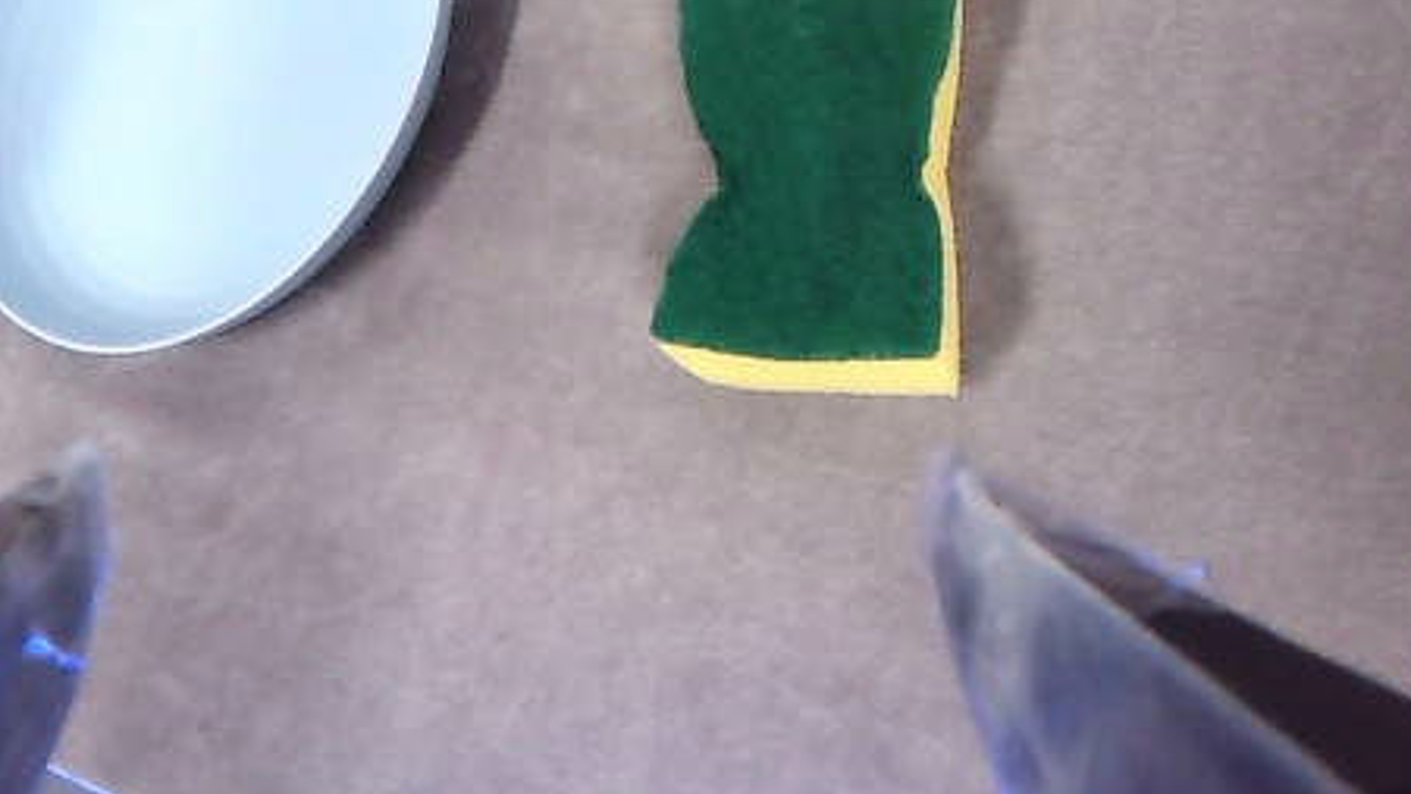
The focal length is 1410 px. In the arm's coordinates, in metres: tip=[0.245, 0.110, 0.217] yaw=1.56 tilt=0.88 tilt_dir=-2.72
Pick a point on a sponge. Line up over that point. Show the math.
Sponge: pixel (819, 167)
Where the gripper would land: (952, 694)
Error right in the image ≈ -0.009 m
Error up in the image ≈ 0.110 m
Image right, in the arm's axes = (cos(yaw), sin(yaw)) = (cos(1.56), sin(1.56)) = (0.011, 1.000)
Image up, in the arm's axes = (-sin(yaw), cos(yaw)) = (-1.000, 0.011)
Move = error right · image right + error up · image up = -0.009 · (0.011, 1.000) + 0.110 · (-1.000, 0.011) = (-0.110, -0.008) m
Target = tip + move = (0.245, 0.110) + (-0.110, -0.008) = (0.135, 0.102) m
Length of the move = √((-0.110)² + (-0.008)²) = 0.110 m
Lined up to begin with (within 0.02 m)? 0.110 ≥ 0.02, so no
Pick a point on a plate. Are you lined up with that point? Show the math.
Plate: pixel (202, 45)
Where the gripper would land: (952, 694)
Error right in the image ≈ -0.217 m
Error up in the image ≈ 0.210 m
Image right, in the arm's axes = (cos(yaw), sin(yaw)) = (cos(1.56), sin(1.56)) = (0.011, 1.000)
Image up, in the arm's axes = (-sin(yaw), cos(yaw)) = (-1.000, 0.011)
Move = error right · image right + error up · image up = -0.217 · (0.011, 1.000) + 0.210 · (-1.000, 0.011) = (-0.212, -0.215) m
Target = tip + move = (0.245, 0.110) + (-0.212, -0.215) = (0.033, -0.105) m
Length of the move = √((-0.212)² + (-0.215)²) = 0.302 m
Lined up (within 0.02 m)? 0.302 ≥ 0.02, so no
